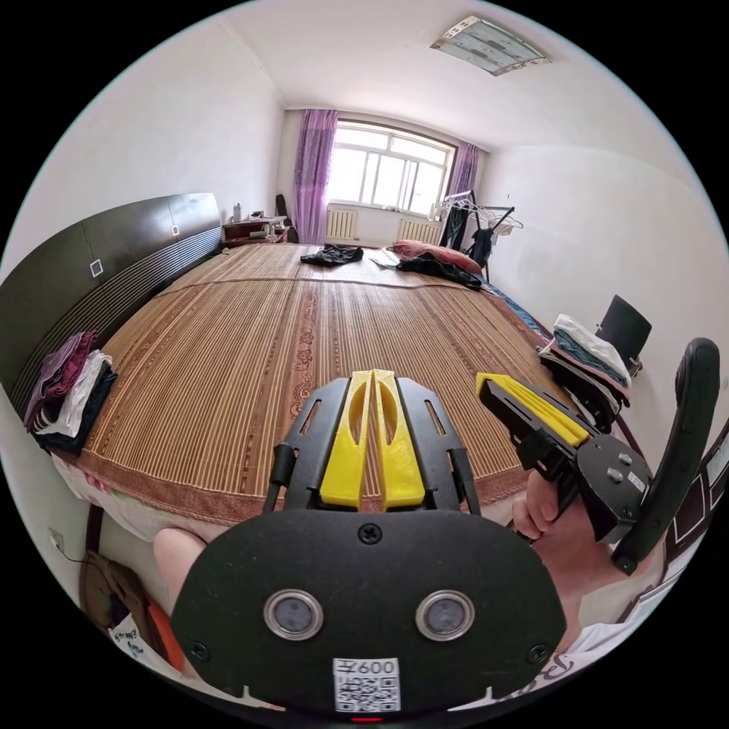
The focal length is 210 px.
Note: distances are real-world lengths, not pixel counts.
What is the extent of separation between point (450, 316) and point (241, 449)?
4.798 feet

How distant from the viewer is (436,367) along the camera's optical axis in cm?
103.8

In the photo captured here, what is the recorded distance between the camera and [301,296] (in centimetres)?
140.8

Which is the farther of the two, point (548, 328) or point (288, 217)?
point (288, 217)

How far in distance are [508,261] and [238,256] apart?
6.293 metres

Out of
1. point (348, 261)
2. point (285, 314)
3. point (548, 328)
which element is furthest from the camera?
point (548, 328)

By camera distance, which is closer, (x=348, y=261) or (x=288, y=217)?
(x=348, y=261)

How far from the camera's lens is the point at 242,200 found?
10.020 ft

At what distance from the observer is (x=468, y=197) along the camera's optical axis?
147.37 inches

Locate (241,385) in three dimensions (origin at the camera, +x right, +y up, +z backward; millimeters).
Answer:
(-522, -59, -792)

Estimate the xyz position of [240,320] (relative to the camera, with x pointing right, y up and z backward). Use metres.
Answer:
(-0.764, 0.303, -1.125)

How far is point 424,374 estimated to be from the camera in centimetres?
98.3

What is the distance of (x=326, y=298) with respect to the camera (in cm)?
143.5

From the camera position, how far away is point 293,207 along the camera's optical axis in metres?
5.227

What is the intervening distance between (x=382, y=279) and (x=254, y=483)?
1.856 metres

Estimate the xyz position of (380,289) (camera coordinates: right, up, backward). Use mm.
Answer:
(100, 661, -1670)

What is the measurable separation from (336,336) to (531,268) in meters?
5.668

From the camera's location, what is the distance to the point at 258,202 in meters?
3.870

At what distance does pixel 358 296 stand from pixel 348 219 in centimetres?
618.9

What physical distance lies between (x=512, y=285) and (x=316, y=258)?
17.544ft

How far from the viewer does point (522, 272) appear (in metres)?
4.370

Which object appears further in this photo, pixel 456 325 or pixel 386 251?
pixel 386 251

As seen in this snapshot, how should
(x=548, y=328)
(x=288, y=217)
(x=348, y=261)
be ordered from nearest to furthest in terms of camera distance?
(x=348, y=261), (x=548, y=328), (x=288, y=217)
